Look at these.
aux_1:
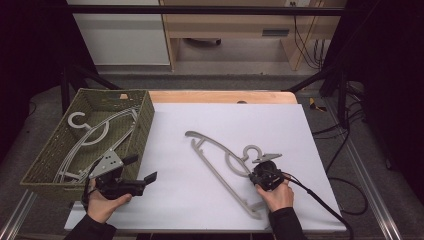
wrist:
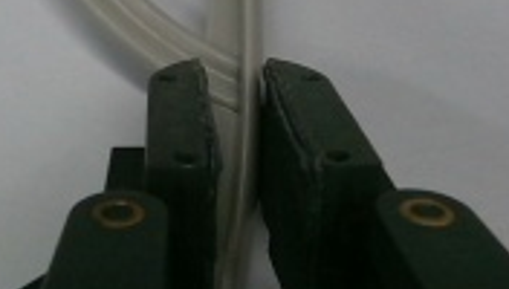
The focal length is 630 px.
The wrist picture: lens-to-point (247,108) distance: 9.3 centimetres
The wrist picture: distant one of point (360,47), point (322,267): Point (360,47)
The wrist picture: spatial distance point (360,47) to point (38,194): 6.4 centimetres
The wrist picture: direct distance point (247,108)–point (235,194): 1.3 centimetres
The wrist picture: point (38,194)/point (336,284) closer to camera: Point (336,284)
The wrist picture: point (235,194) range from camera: 9.4 centimetres
